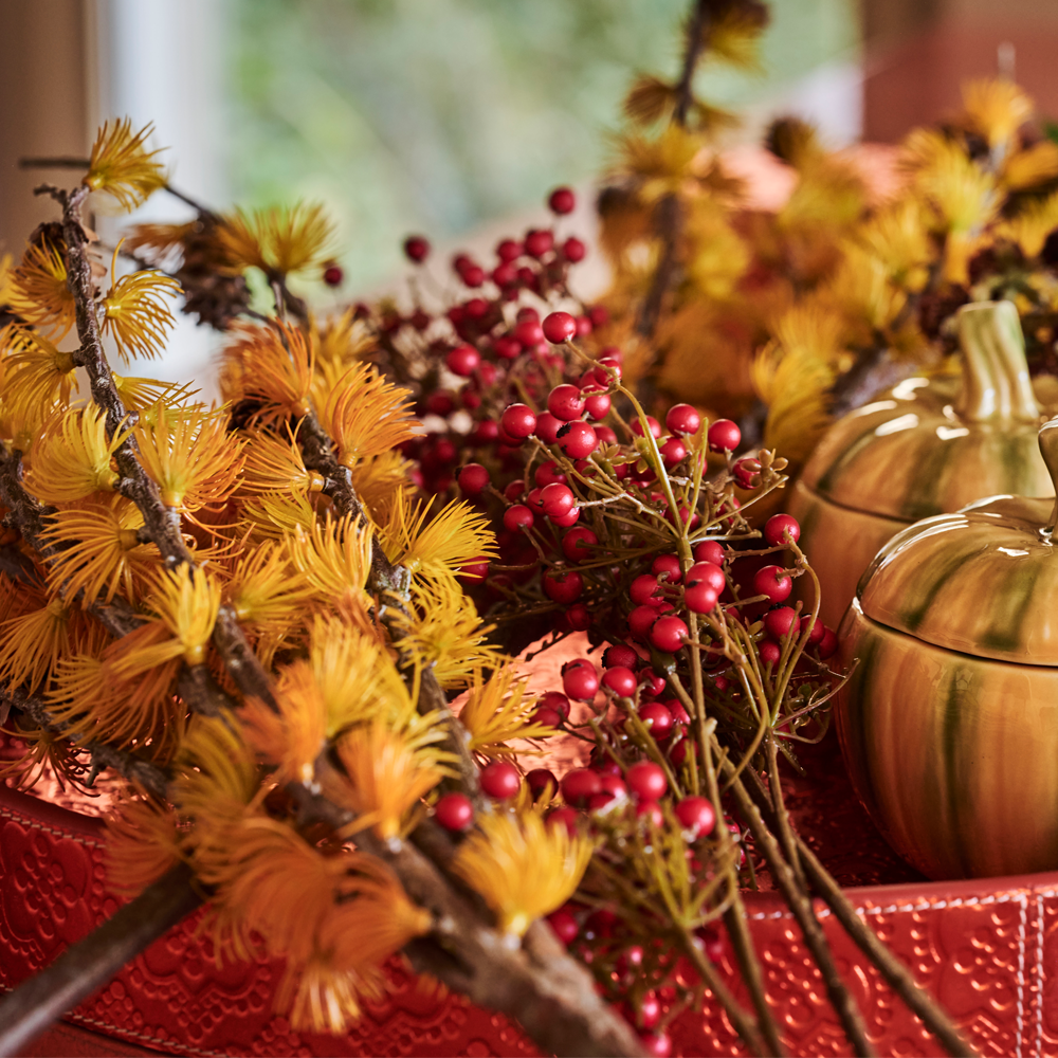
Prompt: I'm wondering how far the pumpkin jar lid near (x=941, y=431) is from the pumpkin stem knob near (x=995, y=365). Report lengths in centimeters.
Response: Estimated: 2.1 cm.

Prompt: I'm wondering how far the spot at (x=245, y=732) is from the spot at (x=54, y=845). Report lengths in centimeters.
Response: Estimated: 7.1 cm.

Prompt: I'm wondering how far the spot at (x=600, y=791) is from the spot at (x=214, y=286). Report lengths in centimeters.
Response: Estimated: 20.2 cm.

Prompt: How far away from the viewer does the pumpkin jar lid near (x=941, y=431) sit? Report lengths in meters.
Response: The camera is 0.431 m from the pumpkin jar lid near (x=941, y=431).

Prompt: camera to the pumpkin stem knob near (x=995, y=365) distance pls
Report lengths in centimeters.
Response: Roughly 43.0 cm.

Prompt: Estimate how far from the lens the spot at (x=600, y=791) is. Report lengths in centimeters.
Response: The spot at (x=600, y=791) sits about 32.4 cm away.

